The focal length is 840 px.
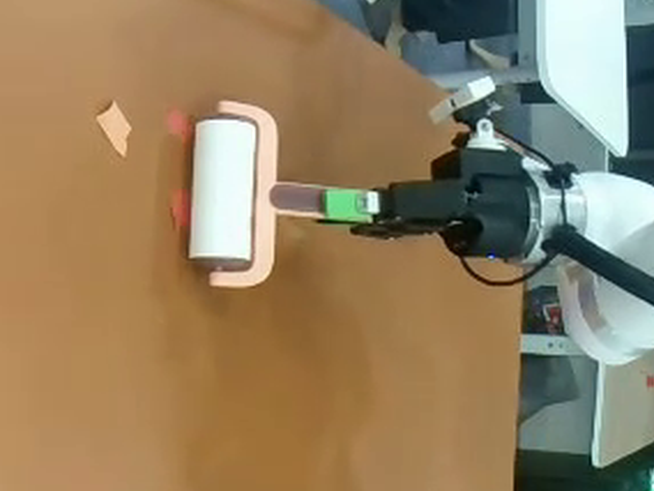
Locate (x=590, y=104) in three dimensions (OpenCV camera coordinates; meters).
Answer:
(0.493, -0.272, 1.510)

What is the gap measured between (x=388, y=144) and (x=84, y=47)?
41.2cm

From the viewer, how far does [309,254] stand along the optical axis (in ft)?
2.423

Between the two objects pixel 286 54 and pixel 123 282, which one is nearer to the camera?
pixel 123 282

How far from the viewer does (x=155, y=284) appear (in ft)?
1.876

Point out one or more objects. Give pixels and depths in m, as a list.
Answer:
- roller (224, 190): 0.591 m

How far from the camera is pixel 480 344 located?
1078mm

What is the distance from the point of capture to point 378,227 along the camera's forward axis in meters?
0.641

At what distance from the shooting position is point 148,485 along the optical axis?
21.85 inches

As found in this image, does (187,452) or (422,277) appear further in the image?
(422,277)

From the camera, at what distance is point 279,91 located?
0.705 metres

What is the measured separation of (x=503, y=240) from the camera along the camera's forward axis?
66.1cm

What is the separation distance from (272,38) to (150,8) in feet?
0.485

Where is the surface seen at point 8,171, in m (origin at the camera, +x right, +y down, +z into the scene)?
(-0.187, -0.046, 0.467)

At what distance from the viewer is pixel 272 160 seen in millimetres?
625

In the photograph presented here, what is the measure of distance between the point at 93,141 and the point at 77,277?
8.9 cm

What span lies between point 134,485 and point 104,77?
27.5 cm

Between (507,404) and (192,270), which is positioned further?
(507,404)
